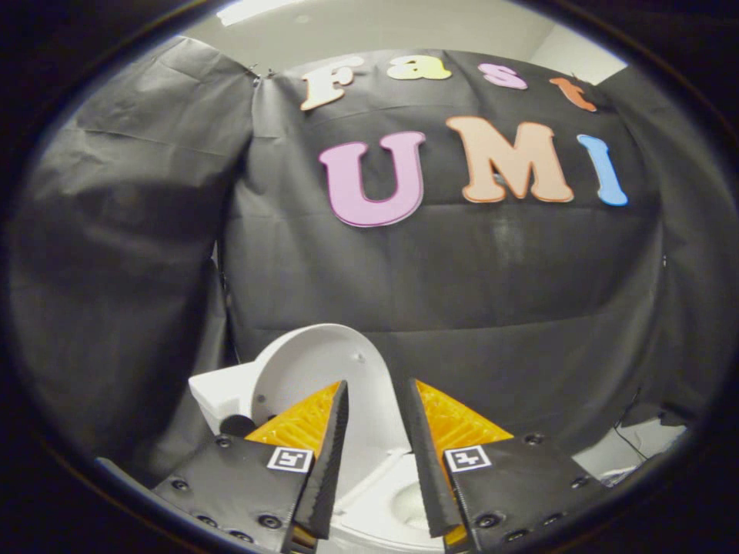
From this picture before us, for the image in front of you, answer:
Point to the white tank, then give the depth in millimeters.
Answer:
[218,391], 260 millimeters

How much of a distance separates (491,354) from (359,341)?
14.79 inches

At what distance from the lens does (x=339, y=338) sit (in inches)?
15.59

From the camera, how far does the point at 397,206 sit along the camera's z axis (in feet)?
2.040

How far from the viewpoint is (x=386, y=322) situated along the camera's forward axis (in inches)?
25.14

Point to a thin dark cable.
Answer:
(626, 439)

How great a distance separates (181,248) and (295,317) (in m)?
0.384

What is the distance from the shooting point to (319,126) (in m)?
0.665

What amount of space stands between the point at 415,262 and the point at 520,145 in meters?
0.491

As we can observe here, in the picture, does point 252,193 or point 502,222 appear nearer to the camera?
point 502,222

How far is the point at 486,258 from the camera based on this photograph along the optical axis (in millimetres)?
572

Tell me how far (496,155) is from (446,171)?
0.494 ft

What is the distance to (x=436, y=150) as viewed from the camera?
574mm

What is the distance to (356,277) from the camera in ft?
2.163

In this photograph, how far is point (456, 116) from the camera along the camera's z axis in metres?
0.543

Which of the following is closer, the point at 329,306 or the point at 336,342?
the point at 336,342

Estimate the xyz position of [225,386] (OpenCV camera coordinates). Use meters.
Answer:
(-0.203, 0.169, 0.275)

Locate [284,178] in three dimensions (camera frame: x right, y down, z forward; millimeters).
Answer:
(-267, -353, 699)
